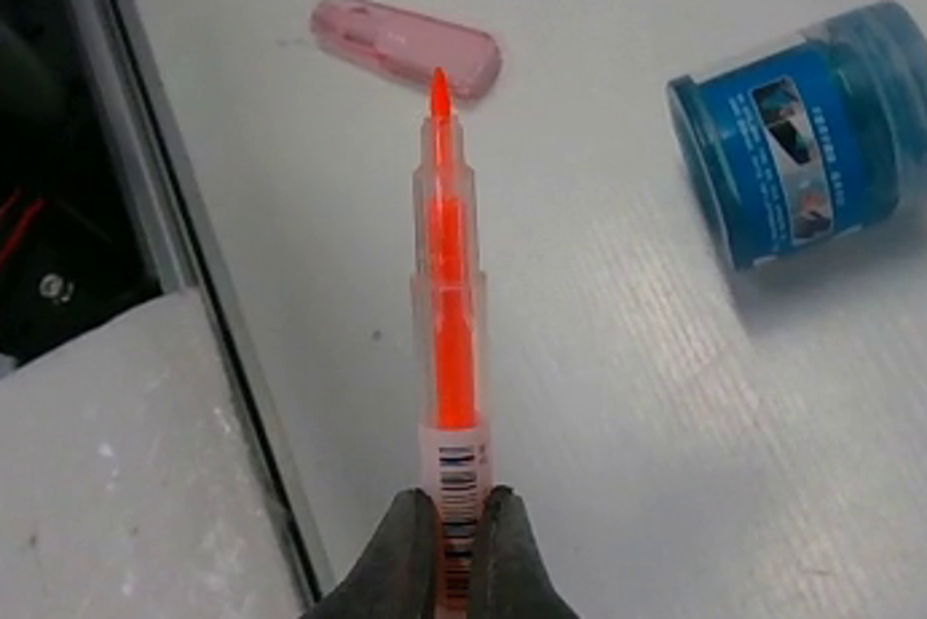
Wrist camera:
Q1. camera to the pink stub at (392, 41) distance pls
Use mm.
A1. Around 413 mm.

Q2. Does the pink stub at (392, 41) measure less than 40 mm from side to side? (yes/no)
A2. Yes.

